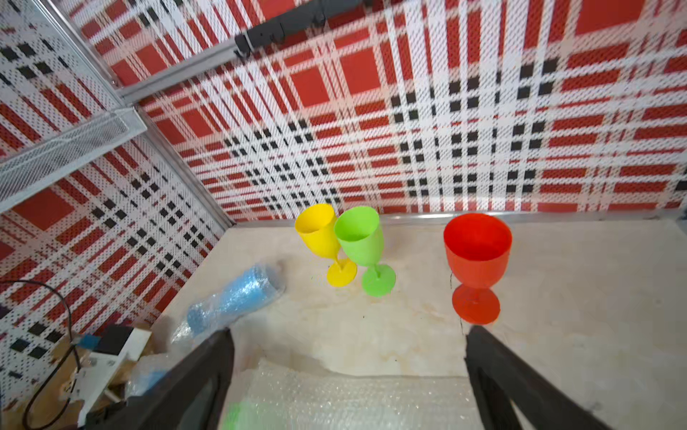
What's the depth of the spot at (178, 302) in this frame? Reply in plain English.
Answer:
The spot at (178, 302) appears at a camera distance of 68.0 cm.
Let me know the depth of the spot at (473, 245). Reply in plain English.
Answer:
The estimated depth of the spot at (473, 245) from the camera is 36.1 cm.
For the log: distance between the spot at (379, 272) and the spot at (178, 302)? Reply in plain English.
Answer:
distance from the spot at (379, 272) to the spot at (178, 302) is roughly 58.2 cm
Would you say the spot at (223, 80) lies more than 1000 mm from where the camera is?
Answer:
no
